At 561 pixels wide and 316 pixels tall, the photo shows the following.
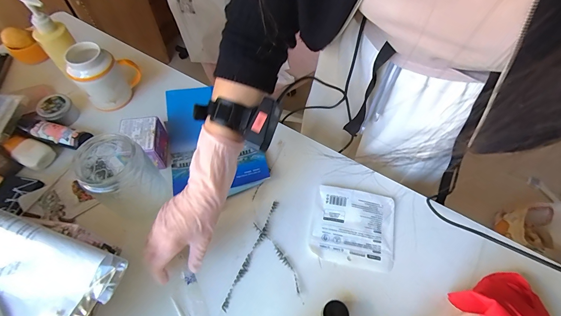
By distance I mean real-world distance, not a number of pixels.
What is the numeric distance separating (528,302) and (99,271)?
21.81 inches

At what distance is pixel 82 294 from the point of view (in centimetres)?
32.1

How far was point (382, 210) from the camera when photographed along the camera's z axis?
0.50 m

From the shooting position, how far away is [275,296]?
0.44 meters

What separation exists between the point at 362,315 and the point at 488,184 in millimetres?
1292

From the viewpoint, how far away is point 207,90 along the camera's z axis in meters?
0.64

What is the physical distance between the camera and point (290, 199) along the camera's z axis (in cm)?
51.6

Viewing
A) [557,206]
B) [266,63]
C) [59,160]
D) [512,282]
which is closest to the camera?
[266,63]

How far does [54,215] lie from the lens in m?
0.48

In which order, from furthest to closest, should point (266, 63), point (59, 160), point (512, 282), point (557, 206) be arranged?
point (557, 206)
point (59, 160)
point (512, 282)
point (266, 63)

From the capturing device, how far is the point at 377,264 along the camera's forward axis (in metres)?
0.46

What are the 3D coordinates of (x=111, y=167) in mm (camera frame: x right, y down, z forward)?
(-283, 15, 491)

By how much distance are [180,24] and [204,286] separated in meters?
0.77

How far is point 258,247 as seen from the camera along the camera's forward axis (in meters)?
0.47

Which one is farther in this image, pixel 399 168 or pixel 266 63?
pixel 399 168

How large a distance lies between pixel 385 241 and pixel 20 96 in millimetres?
727

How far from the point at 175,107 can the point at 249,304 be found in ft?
1.33

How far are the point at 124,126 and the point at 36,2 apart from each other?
0.823ft

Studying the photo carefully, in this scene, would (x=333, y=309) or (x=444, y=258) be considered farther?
(x=444, y=258)

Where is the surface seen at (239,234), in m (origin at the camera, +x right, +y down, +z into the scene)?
(-0.069, 0.127, 0.485)

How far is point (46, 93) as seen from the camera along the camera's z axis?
622mm

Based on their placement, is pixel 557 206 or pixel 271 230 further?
pixel 557 206

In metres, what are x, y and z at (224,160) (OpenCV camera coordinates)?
(-0.073, 0.003, 0.382)
